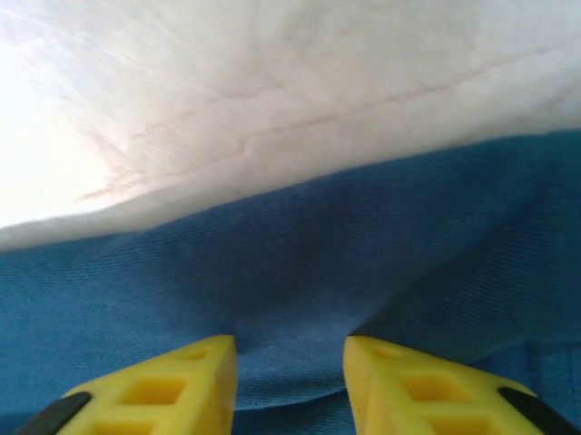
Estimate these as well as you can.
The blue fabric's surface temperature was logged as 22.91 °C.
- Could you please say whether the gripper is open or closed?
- It is open.
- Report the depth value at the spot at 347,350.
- 90 mm.
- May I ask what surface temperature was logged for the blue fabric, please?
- 22.91 °C
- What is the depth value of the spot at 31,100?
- 77 mm.
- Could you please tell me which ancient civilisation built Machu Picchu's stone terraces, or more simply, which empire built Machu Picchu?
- Machu Picchu was built by the Inca Empire.
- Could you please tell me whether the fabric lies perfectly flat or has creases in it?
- It has creases and folds.
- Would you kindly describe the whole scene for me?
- A close-up view shows dark blue fabric with soft folds lying across the lower part of the picture. Above it is a pale, off-white surface with faint pinkish-brown vein-like lines. Two yellow gripper fingers with dark tips reach in from the bottom edge.
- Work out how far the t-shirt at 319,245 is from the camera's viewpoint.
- 74 mm.
